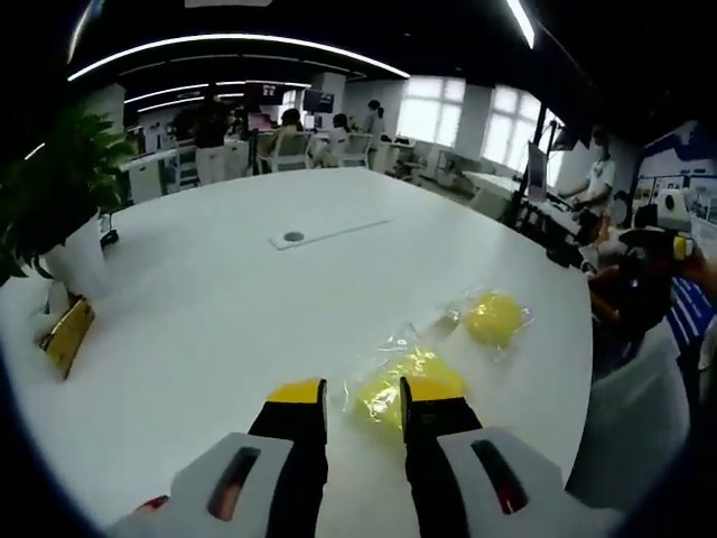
i need the depth for the spot at pixel <541, 210>
A rough figure will do.
=> 69 cm
how far away is the spot at pixel <525, 396> from the camera in this shot
A rough figure will do.
=> 21 cm
How far away from the viewer does the spot at pixel <411, 289> sit? A rough figure will do.
=> 37 cm
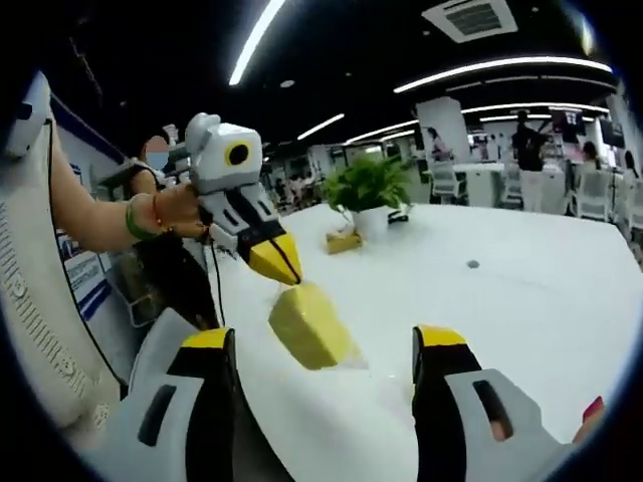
i need the depth for the spot at pixel <374, 275>
A rough figure will do.
=> 58 cm
how far away is the spot at pixel <368, 301> from the camera in this shot
A rough figure will do.
=> 47 cm
How far away from the viewer does the spot at pixel <345, 191> sit? A rough figure will do.
=> 79 cm
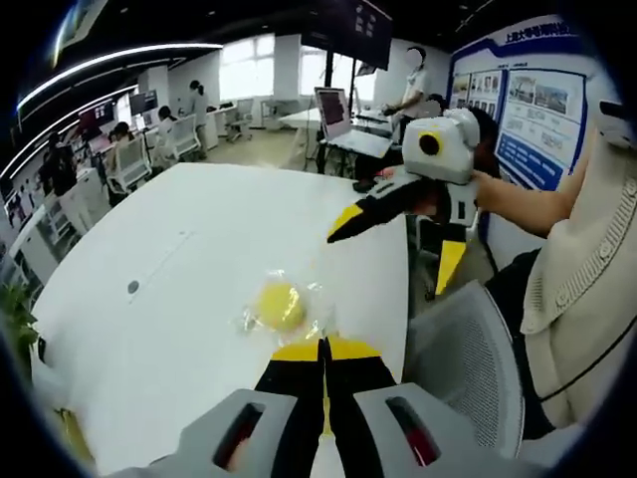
i need the depth for the spot at pixel <296, 153>
A rough figure will do.
=> 327 cm
how far away is the spot at pixel <242, 277> from the camera in this shot
A rough figure will do.
=> 41 cm
How far away from the viewer does the spot at pixel <169, 269> sit? A rough figure will do.
=> 40 cm
